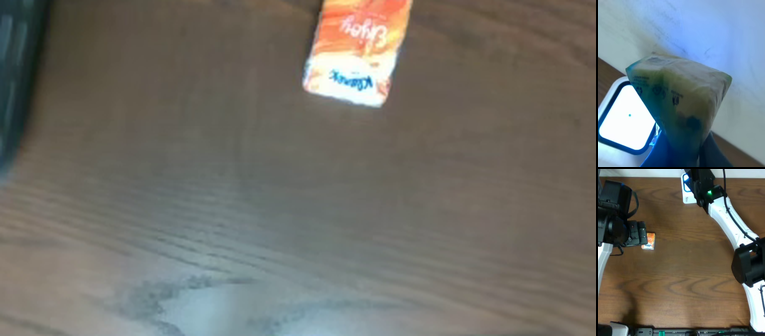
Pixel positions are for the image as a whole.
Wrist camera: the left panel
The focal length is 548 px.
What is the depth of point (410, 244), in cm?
38.3
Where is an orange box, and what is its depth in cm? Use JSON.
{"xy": [361, 34], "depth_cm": 33.5}
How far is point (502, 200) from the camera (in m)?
0.376
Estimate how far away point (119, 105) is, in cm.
38.0
